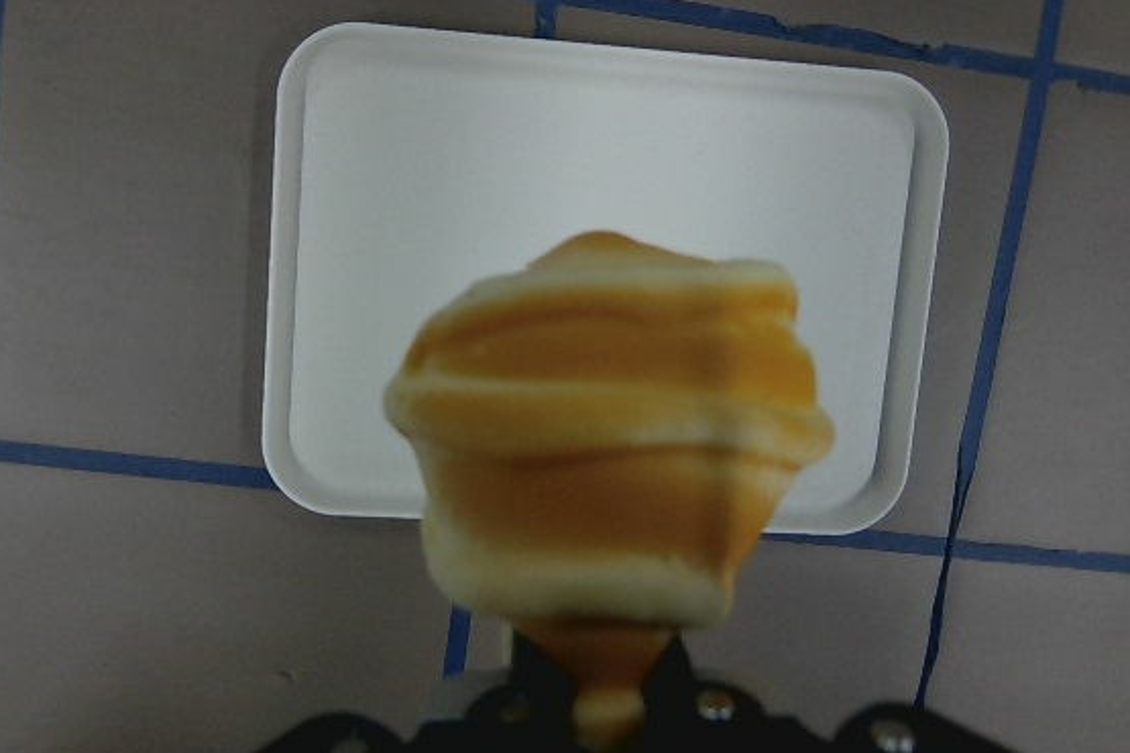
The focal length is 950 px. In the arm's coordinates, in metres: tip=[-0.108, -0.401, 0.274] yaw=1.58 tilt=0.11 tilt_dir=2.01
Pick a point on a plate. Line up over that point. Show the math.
Plate: pixel (442, 155)
Spot straight below the gripper: (491, 382)
Gap right in the image ≈ -0.019 m
Gap up in the image ≈ 0.104 m
Image right, in the arm's axes = (cos(yaw), sin(yaw)) = (cos(1.58), sin(1.58)) = (-0.009, 1.000)
Image up, in the arm's axes = (-sin(yaw), cos(yaw)) = (-1.000, -0.009)
Move = gap right × image right + gap up × image up = -0.019 × (-0.009, 1.000) + 0.104 × (-1.000, -0.009) = (-0.104, -0.020) m
New position = tip + move = (-0.108, -0.401) + (-0.104, -0.020) = (-0.212, -0.421) m
Length of the move = √((-0.104)² + (-0.020)²) = 0.106 m
Lined up before the move (within 0.02 m)? 0.106 ≥ 0.02, so no
